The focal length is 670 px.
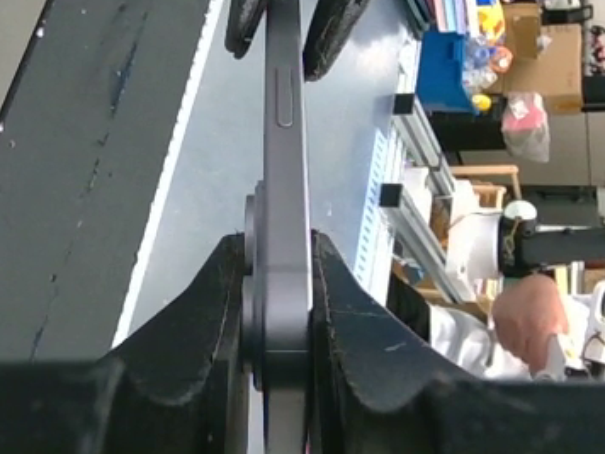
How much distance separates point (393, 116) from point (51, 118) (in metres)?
0.57

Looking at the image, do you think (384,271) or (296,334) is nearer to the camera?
(296,334)

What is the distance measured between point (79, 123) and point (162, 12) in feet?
0.33

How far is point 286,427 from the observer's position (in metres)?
0.11

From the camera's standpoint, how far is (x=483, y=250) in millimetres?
1032

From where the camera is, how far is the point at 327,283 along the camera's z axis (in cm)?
11.1

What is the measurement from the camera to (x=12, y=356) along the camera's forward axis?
30.7cm

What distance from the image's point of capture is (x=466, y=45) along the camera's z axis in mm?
2957

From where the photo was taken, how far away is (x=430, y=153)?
0.92 meters

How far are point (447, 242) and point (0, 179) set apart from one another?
82.1 centimetres

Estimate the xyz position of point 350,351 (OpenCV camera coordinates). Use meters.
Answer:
(0.006, 0.015, 0.084)

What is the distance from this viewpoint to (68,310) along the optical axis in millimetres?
337

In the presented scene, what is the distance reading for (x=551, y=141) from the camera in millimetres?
4767

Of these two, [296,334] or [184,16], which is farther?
[184,16]

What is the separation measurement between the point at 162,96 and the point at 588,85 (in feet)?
15.54

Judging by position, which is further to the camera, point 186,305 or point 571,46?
point 571,46

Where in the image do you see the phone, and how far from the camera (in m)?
(282, 102), 0.123 m

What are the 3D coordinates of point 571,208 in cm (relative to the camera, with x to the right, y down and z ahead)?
(197.8, -14.6, 496.7)
